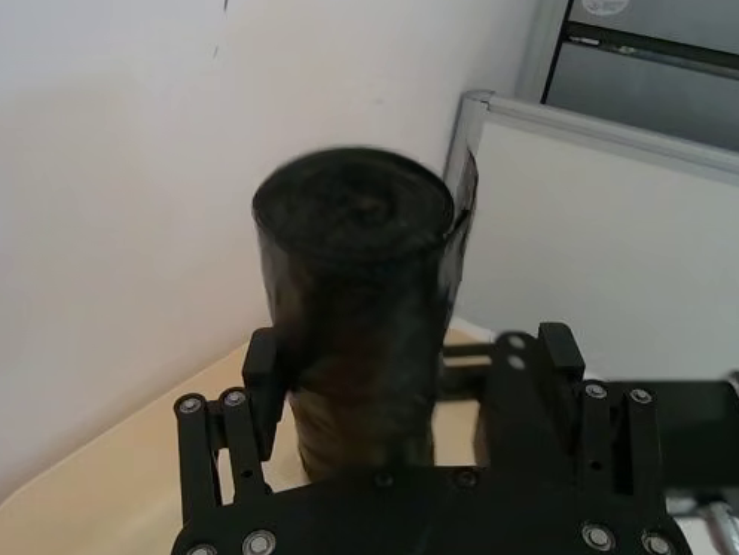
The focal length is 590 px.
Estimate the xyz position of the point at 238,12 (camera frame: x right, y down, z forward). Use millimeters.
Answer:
(-70, -143, 319)

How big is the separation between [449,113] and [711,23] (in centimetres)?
42.6

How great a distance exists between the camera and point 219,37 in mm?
314

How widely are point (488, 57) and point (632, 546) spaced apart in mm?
695

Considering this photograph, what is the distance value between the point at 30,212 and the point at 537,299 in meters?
0.63

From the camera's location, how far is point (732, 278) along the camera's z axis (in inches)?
26.52

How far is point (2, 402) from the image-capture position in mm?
289

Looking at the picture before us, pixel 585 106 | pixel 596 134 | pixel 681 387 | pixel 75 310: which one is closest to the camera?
pixel 681 387

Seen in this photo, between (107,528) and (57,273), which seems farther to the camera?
(107,528)

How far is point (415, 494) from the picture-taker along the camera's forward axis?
122mm

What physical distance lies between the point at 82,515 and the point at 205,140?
0.725 ft

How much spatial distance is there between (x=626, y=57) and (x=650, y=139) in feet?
0.84

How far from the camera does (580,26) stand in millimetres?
850

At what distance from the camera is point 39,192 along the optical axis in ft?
0.86

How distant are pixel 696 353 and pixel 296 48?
62.1cm

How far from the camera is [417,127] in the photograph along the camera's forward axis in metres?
0.60

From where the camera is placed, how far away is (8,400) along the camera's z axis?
0.957 ft

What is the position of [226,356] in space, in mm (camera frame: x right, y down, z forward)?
(-102, 57, 424)

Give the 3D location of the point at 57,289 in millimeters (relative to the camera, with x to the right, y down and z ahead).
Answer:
(-153, 6, 291)

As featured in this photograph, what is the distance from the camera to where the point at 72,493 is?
0.32 metres

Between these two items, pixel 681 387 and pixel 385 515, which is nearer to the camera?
pixel 385 515

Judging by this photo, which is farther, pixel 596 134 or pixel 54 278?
pixel 596 134

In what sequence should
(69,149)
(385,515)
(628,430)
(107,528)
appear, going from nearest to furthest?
(385,515) < (628,430) < (69,149) < (107,528)
